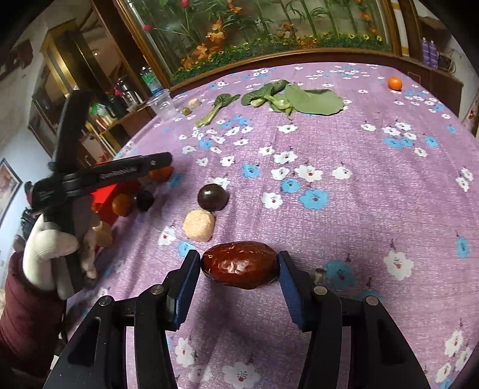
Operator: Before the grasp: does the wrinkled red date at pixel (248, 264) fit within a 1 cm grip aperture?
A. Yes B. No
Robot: B
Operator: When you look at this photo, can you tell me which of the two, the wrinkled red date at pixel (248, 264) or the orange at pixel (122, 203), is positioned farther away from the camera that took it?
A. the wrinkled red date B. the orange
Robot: B
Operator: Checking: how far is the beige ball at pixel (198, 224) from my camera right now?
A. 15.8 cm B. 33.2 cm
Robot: A
